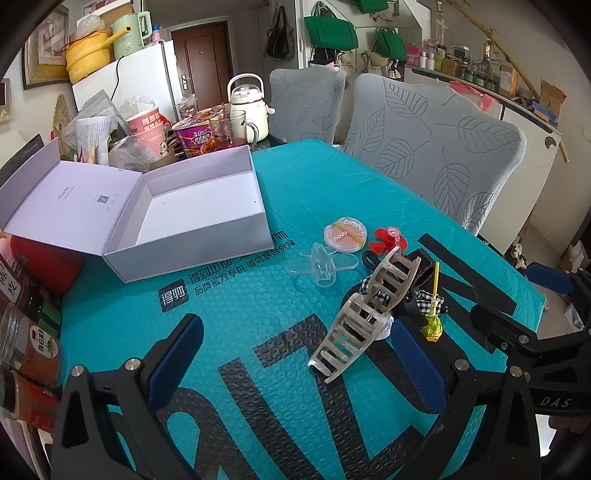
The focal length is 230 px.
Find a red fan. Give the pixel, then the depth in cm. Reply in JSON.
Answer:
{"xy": [390, 240], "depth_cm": 25.3}

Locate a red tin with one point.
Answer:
(44, 262)

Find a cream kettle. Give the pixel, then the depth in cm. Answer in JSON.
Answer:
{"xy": [248, 107], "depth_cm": 48.2}

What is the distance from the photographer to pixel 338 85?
566 millimetres

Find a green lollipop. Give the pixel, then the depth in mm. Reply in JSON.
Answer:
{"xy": [434, 327], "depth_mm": 172}

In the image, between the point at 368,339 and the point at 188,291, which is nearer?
the point at 368,339

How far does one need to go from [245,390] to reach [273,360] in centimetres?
3.8

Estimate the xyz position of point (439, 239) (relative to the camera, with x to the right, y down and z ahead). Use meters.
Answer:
(0.205, -0.015, 0.274)

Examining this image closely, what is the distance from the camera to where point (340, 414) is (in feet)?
0.49

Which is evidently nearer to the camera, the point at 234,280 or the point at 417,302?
the point at 417,302

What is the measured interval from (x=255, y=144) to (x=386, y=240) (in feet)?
1.19

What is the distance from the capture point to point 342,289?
0.24m

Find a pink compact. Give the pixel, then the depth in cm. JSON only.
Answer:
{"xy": [345, 233], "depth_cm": 27.9}

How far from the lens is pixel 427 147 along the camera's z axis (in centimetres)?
40.5

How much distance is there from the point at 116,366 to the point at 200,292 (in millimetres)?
144

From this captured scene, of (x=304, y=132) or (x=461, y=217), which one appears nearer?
(x=461, y=217)

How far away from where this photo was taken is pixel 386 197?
0.34 meters

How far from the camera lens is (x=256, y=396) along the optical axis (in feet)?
0.54

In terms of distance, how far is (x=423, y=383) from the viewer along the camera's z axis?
6.7 centimetres

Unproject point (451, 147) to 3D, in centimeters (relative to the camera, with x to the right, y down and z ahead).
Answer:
(33.6, -21.8, 36.3)

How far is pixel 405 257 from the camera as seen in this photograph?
0.16 m

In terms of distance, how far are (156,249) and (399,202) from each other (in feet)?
1.16

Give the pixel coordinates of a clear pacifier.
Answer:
[323,268]
